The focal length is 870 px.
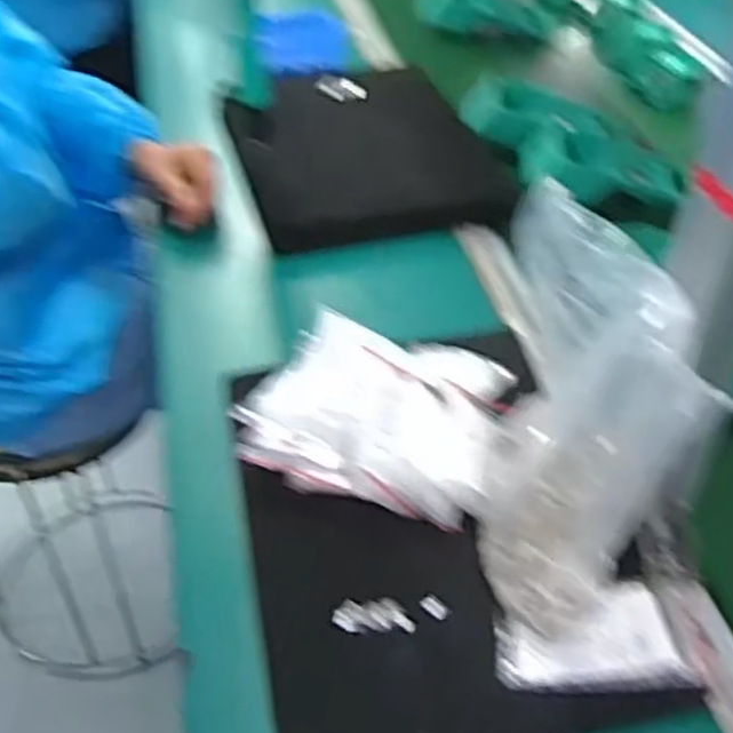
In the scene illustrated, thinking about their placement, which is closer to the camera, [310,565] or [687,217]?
[687,217]

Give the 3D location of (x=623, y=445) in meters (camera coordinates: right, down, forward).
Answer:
(0.155, 0.048, 0.522)

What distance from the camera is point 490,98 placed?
3.309 ft

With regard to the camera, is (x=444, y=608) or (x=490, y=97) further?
(x=490, y=97)

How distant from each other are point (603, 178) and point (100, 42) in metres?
1.090

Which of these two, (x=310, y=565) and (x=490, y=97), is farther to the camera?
(x=490, y=97)

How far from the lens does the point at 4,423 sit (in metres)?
0.986

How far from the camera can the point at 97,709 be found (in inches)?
79.79

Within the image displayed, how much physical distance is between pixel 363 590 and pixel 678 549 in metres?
0.212

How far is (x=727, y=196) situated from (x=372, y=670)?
325 mm

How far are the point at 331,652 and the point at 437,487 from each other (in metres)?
0.126

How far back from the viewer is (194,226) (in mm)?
881

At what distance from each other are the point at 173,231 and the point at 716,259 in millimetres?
573

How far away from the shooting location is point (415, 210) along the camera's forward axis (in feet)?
2.961

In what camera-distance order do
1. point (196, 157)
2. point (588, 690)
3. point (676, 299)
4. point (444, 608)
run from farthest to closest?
point (196, 157)
point (444, 608)
point (588, 690)
point (676, 299)

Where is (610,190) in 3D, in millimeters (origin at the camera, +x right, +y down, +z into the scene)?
(240, -172, 870)

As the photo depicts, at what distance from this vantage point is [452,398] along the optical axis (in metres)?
0.617

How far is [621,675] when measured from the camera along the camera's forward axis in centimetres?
48.5

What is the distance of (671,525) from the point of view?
1.843 ft

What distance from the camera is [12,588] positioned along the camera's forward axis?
55.66 inches

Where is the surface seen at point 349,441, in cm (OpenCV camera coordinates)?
(-1.1, 5.1, 57.9)

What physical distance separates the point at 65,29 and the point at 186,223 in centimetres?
87.2

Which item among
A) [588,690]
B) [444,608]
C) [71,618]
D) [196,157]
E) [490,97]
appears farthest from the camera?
[71,618]
